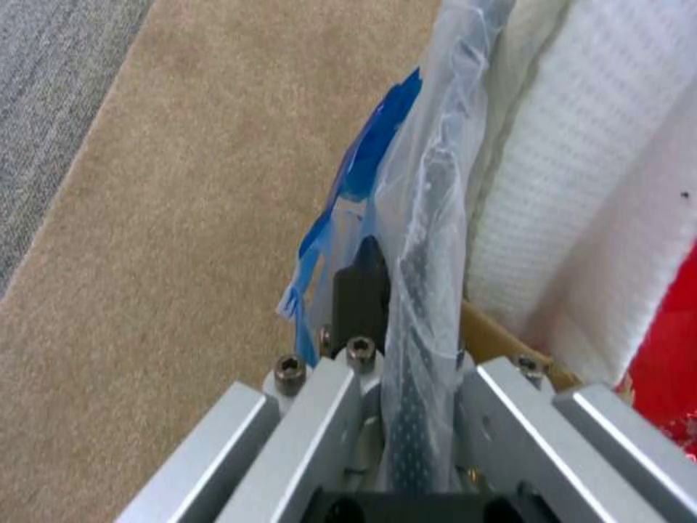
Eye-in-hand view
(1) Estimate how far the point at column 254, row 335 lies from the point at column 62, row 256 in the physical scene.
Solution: Approximately 22.3 centimetres.
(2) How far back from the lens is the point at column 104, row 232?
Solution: Approximately 40.4 centimetres.
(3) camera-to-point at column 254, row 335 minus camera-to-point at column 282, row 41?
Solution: Approximately -15.1 centimetres.
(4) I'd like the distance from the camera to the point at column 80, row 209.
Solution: Approximately 40.7 centimetres.
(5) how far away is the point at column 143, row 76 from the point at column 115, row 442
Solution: Approximately 35.8 centimetres.
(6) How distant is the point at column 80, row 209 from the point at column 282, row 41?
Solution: Approximately 32.8 centimetres.
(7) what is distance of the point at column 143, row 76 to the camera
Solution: Approximately 48.3 centimetres.
